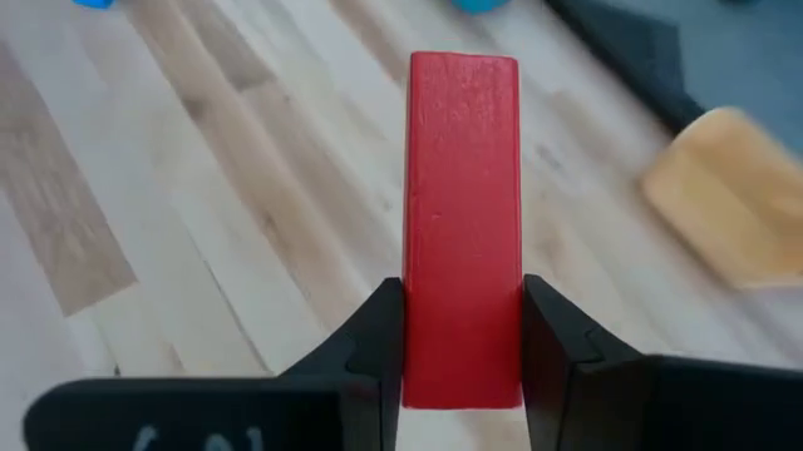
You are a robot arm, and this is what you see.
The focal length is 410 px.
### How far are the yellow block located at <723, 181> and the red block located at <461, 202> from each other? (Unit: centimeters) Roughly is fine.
Around 42 cm, point to point.

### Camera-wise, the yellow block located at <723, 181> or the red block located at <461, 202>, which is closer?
The red block is closer.

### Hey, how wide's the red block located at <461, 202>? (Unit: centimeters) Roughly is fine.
3 cm

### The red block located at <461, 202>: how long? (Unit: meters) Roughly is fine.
My estimate is 0.09 m.

